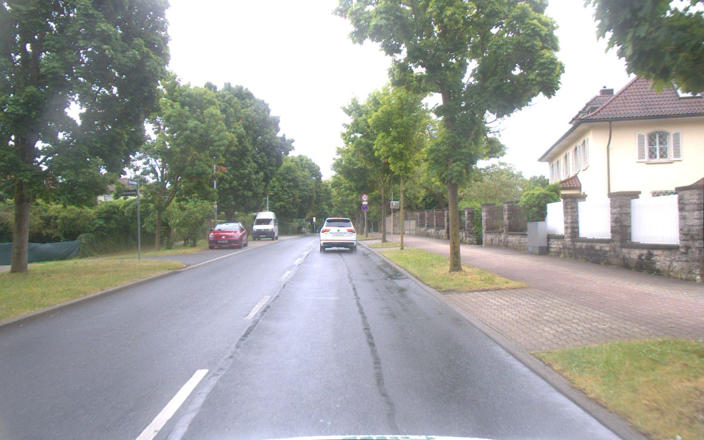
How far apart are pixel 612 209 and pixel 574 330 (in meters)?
9.95

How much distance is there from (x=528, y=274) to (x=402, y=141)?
13447 mm

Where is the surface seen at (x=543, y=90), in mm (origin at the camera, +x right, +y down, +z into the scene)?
(4195, -2719, 13380)

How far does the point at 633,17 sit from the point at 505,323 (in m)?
4.45

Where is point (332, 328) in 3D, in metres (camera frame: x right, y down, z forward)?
(-0.35, 1.45, 8.07)

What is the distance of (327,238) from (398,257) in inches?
296

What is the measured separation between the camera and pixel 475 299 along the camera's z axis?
35.0 feet

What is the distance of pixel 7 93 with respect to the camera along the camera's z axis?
14934 millimetres

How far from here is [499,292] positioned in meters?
11.3

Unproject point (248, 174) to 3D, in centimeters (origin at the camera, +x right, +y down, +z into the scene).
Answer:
(-808, -297, 4388)

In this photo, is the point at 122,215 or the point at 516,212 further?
the point at 122,215

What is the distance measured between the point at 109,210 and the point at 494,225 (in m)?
22.1

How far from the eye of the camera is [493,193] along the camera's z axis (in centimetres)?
3411

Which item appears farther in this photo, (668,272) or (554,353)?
(668,272)

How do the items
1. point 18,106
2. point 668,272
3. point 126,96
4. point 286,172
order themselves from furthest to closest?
point 286,172
point 126,96
point 18,106
point 668,272

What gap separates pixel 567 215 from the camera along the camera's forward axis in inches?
756

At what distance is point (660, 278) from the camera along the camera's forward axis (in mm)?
12323

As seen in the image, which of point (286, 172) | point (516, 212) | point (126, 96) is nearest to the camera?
point (126, 96)

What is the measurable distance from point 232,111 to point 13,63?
2755 cm

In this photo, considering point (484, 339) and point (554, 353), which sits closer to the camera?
point (554, 353)

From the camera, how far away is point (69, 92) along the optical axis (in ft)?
50.7

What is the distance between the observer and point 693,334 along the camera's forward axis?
21.7 feet

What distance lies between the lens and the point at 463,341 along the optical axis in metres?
7.20
